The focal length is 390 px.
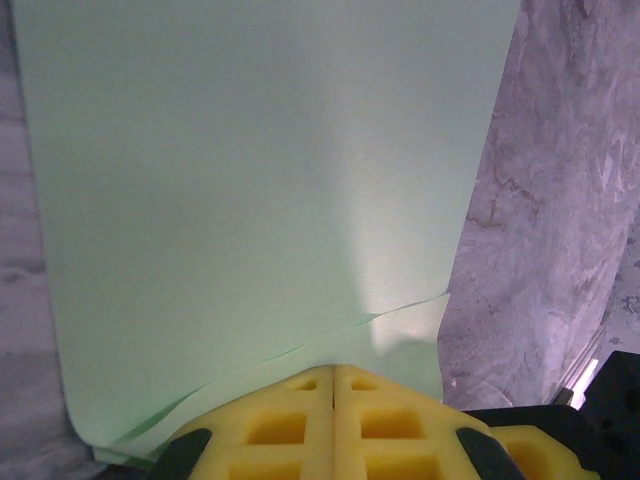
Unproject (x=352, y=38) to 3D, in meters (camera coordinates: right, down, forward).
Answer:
(0.005, -0.036, 0.070)

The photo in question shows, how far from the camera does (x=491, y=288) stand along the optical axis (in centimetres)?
16.0

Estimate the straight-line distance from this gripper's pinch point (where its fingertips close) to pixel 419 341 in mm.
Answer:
41

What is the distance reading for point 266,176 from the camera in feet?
0.215

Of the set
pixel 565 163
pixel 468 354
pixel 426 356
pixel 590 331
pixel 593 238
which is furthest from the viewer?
pixel 590 331

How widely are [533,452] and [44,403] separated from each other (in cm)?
11.4

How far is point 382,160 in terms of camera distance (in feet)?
0.283

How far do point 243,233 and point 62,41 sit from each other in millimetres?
34

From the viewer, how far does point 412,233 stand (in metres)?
0.103

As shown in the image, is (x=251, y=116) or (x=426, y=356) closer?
(x=251, y=116)

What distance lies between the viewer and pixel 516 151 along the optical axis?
140 millimetres

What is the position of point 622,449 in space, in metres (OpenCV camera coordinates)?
(0.080, 0.056, 0.105)

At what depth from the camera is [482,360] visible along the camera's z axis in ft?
0.585

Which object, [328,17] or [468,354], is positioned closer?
[328,17]

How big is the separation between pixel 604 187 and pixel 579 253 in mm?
50

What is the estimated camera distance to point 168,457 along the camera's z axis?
56 mm

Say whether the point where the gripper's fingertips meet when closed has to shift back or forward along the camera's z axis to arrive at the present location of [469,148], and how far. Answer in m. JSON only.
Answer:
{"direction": "forward", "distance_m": 0.021}

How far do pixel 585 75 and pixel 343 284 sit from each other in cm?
16.5

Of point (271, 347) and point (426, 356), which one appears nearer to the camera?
point (271, 347)

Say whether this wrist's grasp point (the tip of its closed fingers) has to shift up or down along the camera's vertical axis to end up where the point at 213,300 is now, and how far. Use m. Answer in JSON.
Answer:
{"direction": "up", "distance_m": 0.025}

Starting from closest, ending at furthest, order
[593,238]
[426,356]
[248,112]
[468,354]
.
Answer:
[248,112] < [426,356] < [468,354] < [593,238]

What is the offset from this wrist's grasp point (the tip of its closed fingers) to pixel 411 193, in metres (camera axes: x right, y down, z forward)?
(0.020, -0.047, 0.005)

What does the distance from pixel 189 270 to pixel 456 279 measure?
0.322ft

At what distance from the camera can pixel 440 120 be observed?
0.322 ft

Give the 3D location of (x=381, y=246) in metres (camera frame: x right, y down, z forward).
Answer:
(0.014, 0.001, 0.095)

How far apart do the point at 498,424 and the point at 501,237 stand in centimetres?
7.0

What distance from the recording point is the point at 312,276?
0.263 feet
